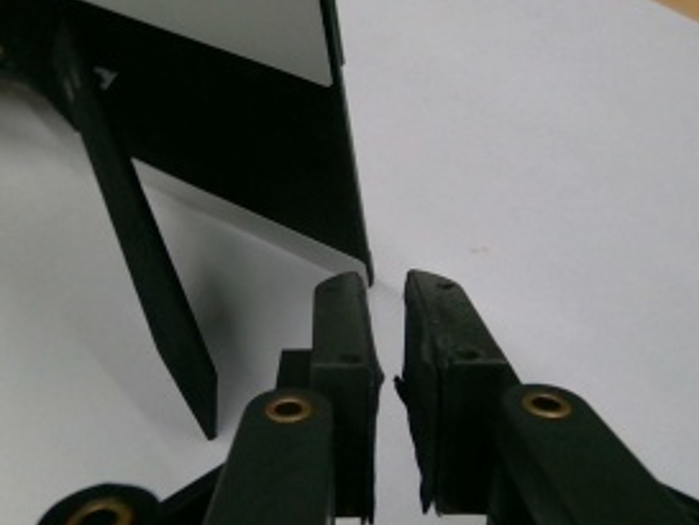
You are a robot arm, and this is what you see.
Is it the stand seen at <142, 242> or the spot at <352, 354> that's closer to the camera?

the spot at <352, 354>

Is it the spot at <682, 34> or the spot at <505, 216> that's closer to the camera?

the spot at <505, 216>

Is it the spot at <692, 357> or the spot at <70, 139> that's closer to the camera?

the spot at <692, 357>

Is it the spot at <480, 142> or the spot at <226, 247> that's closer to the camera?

the spot at <226, 247>

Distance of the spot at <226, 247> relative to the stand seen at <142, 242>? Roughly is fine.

around 0.07 m

